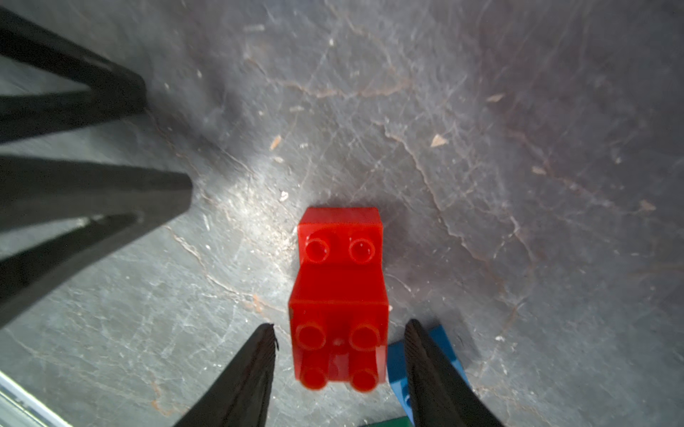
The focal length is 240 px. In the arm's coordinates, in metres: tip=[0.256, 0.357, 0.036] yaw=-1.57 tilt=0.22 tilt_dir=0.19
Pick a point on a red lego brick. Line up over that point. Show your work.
Red lego brick: at (338, 298)
Going straight down, the gripper lands at: (338, 343)
Error right in the picture ≈ 0.000 m
Error up in the picture ≈ 0.023 m
Picture right, in the arm's axes = (cos(yaw), sin(yaw)) = (cos(-1.57), sin(-1.57)) = (0.001, -1.000)
Picture up, in the arm's axes = (-sin(yaw), cos(yaw)) = (1.000, 0.001)
Move = error right * picture right + error up * picture up = 0.000 * (0.001, -1.000) + 0.023 * (1.000, 0.001) = (0.023, 0.000) m
Goal = tip + move = (0.256, 0.357) + (0.023, 0.000) = (0.279, 0.357) m
Distance to move = sqrt(0.023^2 + 0.000^2) = 0.023 m
Already lined up (within 0.02 m)? 0.023 >= 0.02, so no
